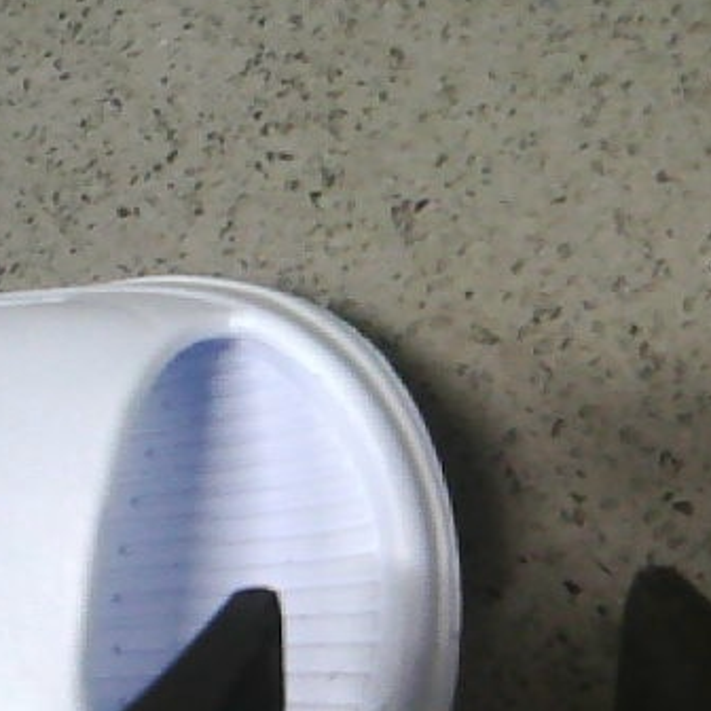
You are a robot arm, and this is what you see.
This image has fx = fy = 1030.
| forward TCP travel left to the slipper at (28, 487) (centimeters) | 3.9 |
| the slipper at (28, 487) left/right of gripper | left |
